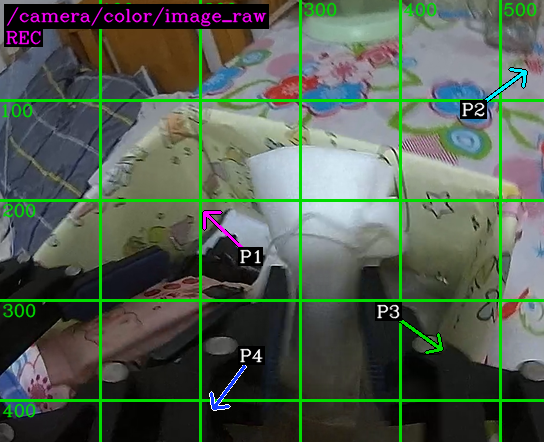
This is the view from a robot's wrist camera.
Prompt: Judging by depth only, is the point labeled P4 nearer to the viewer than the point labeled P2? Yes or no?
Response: Yes

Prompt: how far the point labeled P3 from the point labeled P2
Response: ~41.3 cm

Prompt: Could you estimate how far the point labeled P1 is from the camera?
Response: ~24.7 cm

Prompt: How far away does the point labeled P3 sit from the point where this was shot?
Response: ~7.4 cm

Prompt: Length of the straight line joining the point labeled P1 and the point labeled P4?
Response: ~18.9 cm

